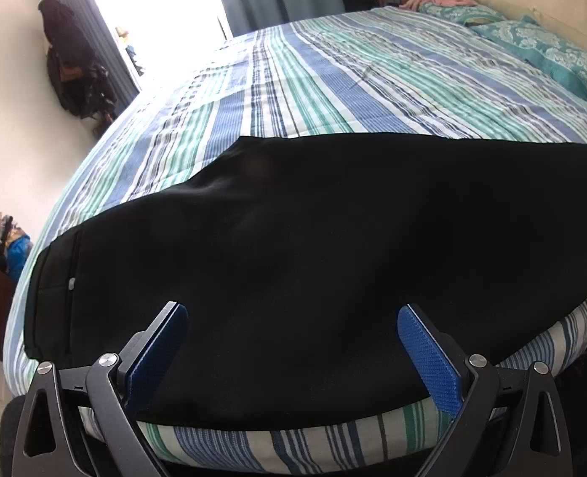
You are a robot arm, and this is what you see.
Looking at this photo, what's the depth of the spot at (437, 206)? Answer in meters. Format: JSON -> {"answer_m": 0.173}
Between the spot at (478, 264) and the spot at (216, 107), which is at greater depth? Format: JSON -> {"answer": "spot at (216, 107)"}
How far is the spot at (348, 181) from where the picture was taken? Answer in meters. Format: JSON -> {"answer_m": 0.204}
Using depth, how far is the spot at (216, 107) from the spot at (478, 264)? Answer in meters. Format: JSON -> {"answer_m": 0.483}
Would you say the spot at (273, 60) lies more than 1 metre from where the camera is? Format: JSON -> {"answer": false}
Report the depth value at the spot at (446, 36). Answer in meters. Format: JSON -> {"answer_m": 0.572}
Find the depth of the spot at (366, 13). Answer in meters. Format: JSON -> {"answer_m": 1.027}
need distance the spot at (437, 206) to the spot at (366, 13)
Answer in meters. Format: JSON -> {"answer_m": 1.552}
